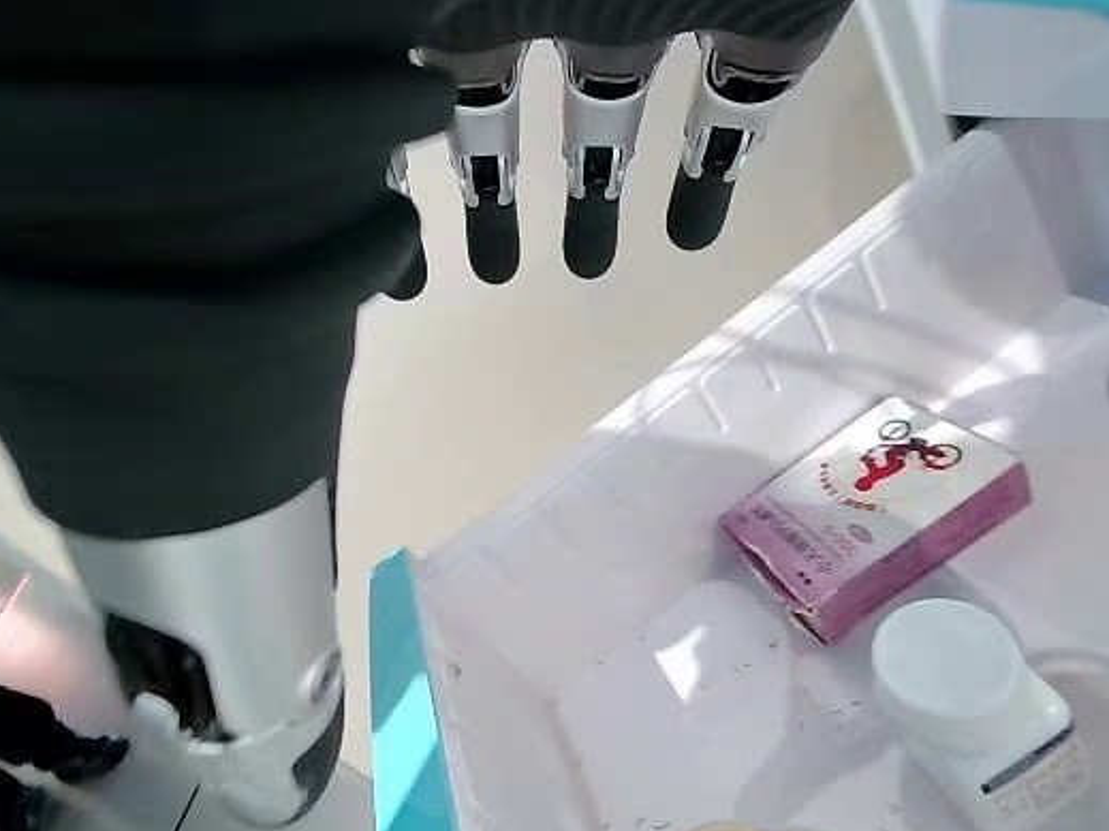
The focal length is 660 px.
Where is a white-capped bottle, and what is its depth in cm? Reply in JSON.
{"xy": [971, 697], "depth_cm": 17.4}
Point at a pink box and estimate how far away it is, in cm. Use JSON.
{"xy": [877, 513], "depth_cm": 28.1}
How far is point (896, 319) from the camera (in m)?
0.308
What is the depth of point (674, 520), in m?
0.322
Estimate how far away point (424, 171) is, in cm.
48.5
